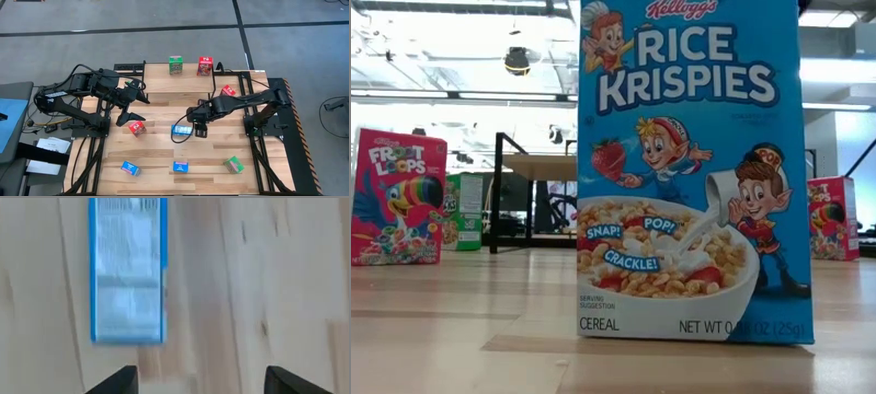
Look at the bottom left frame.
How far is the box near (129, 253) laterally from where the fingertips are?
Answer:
Roughly 3.5 cm left for the box near (129, 253).
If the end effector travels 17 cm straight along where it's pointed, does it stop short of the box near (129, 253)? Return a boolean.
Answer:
False
